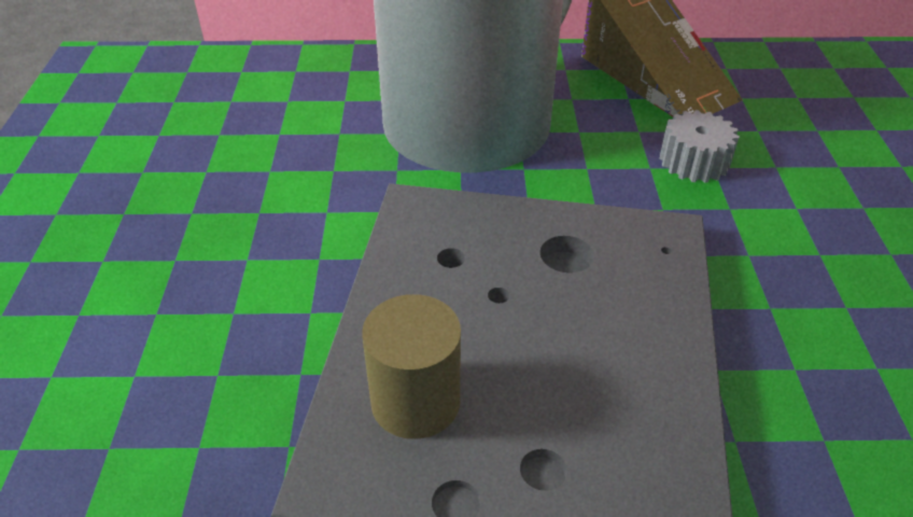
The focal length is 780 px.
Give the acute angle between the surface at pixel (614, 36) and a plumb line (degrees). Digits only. 0
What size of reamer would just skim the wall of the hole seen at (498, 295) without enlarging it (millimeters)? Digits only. 8
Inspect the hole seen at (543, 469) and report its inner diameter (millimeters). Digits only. 14
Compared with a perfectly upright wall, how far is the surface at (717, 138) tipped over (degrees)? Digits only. 90
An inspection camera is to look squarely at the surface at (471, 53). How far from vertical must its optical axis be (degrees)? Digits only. 90
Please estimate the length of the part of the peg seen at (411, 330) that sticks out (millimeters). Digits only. 35
